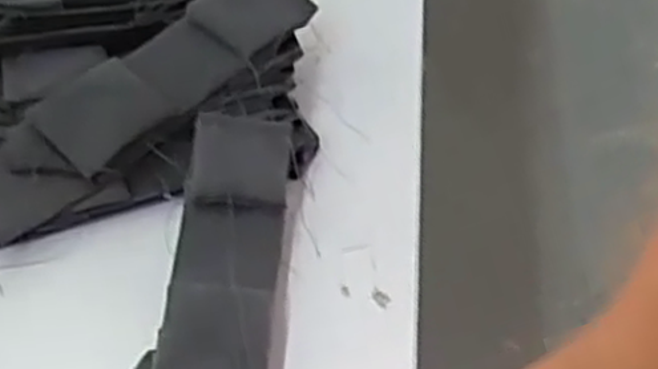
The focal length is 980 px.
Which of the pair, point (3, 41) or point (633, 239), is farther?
point (633, 239)

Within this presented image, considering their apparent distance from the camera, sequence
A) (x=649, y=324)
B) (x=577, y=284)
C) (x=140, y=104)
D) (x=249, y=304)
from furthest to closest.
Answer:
1. (x=577, y=284)
2. (x=140, y=104)
3. (x=249, y=304)
4. (x=649, y=324)

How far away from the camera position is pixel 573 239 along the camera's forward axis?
1479 mm

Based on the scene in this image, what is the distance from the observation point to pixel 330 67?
54.6cm

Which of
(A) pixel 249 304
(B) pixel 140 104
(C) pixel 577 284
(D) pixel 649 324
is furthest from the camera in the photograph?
(C) pixel 577 284

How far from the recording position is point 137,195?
46.4 centimetres

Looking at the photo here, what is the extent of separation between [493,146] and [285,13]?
1.041 metres

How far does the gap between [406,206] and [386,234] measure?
21 millimetres

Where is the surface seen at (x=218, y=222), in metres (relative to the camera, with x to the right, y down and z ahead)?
(-0.049, 0.017, 0.438)

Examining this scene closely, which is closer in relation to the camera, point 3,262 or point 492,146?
point 3,262

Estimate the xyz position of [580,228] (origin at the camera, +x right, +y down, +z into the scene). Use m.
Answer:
(0.385, 0.068, 1.487)

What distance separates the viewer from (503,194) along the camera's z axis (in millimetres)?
1486

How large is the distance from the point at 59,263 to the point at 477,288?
41.14 inches

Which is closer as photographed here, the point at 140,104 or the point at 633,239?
the point at 140,104

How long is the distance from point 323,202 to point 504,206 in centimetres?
104.5

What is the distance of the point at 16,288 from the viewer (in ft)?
1.444

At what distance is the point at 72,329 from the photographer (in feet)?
1.401

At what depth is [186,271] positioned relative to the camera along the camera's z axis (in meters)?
0.419

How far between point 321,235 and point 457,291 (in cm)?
99.5

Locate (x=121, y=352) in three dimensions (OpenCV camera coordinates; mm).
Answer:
(-89, 72, 417)

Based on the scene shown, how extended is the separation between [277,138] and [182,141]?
0.155 ft

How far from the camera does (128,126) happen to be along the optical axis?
46.5cm

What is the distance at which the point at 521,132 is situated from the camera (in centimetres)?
153.6
